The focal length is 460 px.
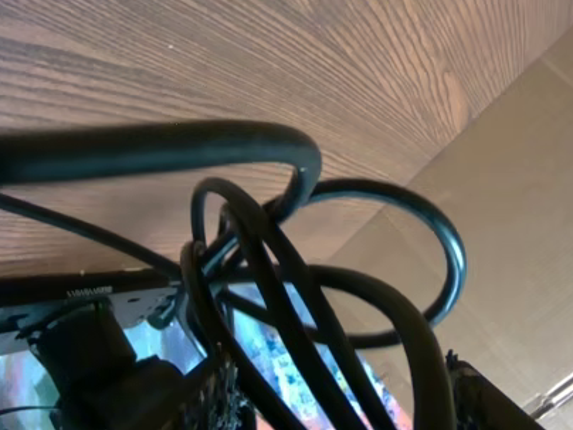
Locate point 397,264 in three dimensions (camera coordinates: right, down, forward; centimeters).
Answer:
(20.6, 9.2, 83.4)

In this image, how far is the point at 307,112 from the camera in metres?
0.443

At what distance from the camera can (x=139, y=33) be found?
275 millimetres

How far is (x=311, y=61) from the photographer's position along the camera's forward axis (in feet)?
1.264

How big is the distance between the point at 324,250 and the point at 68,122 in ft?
1.934

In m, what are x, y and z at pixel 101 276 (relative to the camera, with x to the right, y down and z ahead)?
(-0.168, 0.056, 0.447)

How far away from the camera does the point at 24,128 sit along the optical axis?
0.283 meters

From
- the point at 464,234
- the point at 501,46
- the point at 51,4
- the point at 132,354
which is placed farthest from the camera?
the point at 464,234

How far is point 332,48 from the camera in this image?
0.388 meters

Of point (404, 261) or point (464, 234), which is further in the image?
point (404, 261)

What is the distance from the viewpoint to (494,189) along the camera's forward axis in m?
0.748

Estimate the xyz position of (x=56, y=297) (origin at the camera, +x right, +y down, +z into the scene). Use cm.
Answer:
(-18.4, 6.6, 39.6)

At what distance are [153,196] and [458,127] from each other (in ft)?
1.801

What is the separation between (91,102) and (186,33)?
71mm

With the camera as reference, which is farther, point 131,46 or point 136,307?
point 136,307

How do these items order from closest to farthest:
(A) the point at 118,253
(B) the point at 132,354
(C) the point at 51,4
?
(C) the point at 51,4 < (B) the point at 132,354 < (A) the point at 118,253

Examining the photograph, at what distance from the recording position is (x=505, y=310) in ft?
2.409

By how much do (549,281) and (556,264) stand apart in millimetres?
30

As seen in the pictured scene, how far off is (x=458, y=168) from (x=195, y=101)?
0.570 metres

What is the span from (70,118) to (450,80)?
18.20 inches

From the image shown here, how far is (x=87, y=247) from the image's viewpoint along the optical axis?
1.341ft

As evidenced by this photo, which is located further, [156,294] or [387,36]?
[156,294]

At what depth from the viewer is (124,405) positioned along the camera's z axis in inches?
14.01
